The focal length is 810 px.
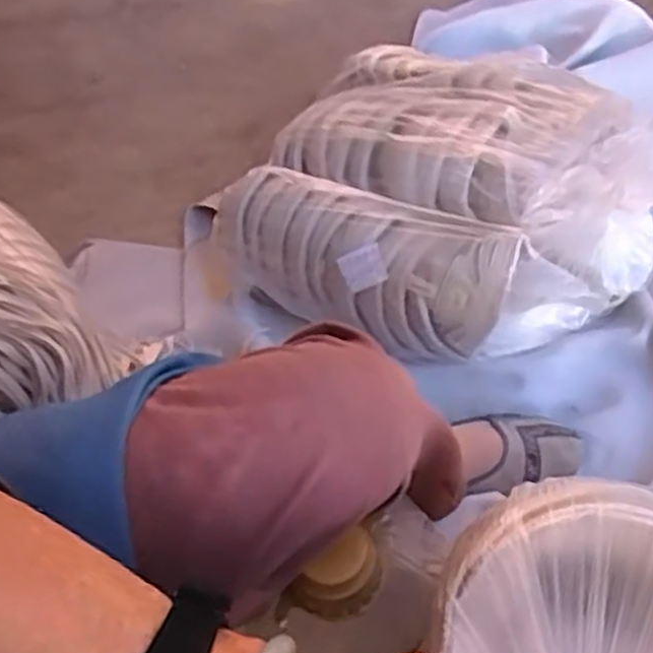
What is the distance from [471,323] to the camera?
2.715 ft

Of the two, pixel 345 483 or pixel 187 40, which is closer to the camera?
pixel 345 483

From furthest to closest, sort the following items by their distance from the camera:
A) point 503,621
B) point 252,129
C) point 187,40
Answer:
1. point 187,40
2. point 252,129
3. point 503,621

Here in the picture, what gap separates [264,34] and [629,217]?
31.24 inches

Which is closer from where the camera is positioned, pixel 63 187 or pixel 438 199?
pixel 438 199

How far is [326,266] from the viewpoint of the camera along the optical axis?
88.2 cm

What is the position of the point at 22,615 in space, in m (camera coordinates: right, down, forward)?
(-0.107, 0.102, 0.287)

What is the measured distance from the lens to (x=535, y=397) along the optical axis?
0.891 m

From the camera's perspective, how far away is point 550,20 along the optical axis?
1281mm

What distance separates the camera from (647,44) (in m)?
1.215

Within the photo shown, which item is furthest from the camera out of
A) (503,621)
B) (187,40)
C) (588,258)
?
(187,40)

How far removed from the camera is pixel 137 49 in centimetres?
150.1

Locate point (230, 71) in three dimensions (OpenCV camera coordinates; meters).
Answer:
(-0.162, -0.428, 1.385)

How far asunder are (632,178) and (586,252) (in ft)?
0.285

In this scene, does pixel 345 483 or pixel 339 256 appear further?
pixel 339 256

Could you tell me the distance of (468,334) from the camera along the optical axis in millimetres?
846

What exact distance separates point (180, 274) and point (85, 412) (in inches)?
26.75

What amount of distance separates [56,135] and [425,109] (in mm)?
673

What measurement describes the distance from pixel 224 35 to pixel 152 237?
516mm

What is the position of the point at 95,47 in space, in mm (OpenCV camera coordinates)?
(-424, -514, 1527)

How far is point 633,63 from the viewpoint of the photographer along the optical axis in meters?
1.198

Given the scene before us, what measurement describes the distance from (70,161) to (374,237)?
2.033 ft

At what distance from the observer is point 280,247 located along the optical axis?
0.904 m
